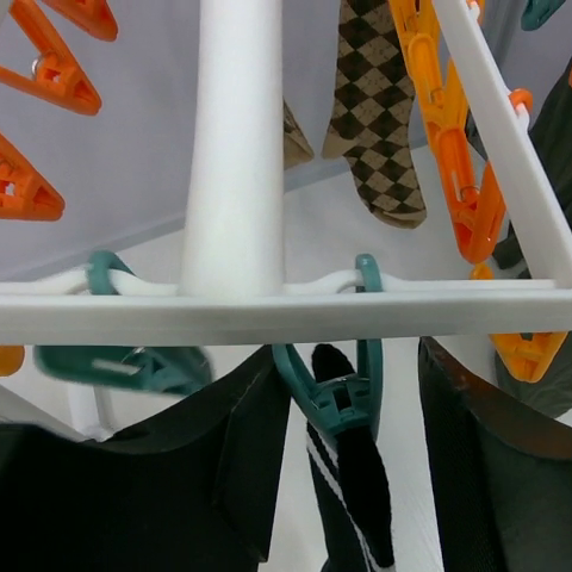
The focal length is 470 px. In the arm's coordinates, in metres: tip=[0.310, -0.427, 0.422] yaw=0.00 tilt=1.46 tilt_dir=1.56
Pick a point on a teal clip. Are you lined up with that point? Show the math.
Teal clip: pixel (340, 399)
Spot straight below the gripper: (337, 519)
Gap right in the image ≈ -0.003 m
Gap up in the image ≈ -0.025 m, after correcting for the viewing angle (in raw pixels, the point is above the landing spot)
Image right, in the arm's axes = (cos(yaw), sin(yaw)) = (cos(0.00), sin(0.00)) = (1.000, 0.000)
Image up, in the arm's axes = (-sin(yaw), cos(yaw)) = (0.000, 1.000)
Move = gap right × image right + gap up × image up = -0.003 × (1.000, 0.000) + (-0.025) × (0.000, 1.000) = (-0.003, -0.025) m
New position = tip + move = (0.310, -0.427) + (-0.003, -0.025) = (0.307, -0.452) m
Length of the move = √((-0.003)² + (-0.025)²) = 0.025 m
Lined up (within 0.02 m)? 0.025 ≥ 0.02, so no
